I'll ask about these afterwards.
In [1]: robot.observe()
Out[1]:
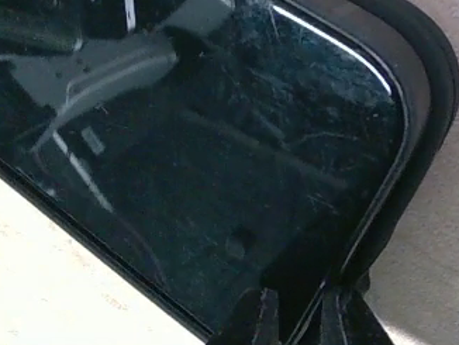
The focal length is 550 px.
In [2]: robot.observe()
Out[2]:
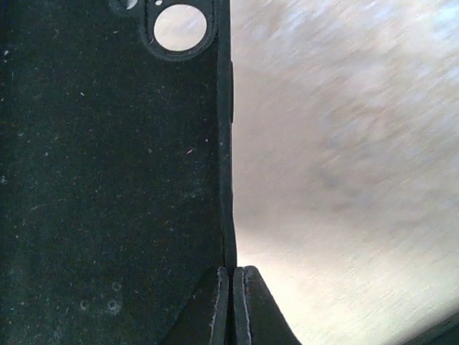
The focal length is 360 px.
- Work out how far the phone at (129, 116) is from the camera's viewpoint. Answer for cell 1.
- 9.5 cm
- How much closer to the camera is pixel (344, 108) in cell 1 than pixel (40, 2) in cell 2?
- 3.2 cm
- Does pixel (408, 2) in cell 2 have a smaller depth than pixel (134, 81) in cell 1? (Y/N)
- N
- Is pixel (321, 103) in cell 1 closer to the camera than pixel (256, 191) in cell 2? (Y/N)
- Y
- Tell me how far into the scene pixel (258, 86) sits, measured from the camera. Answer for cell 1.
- 7.6 cm
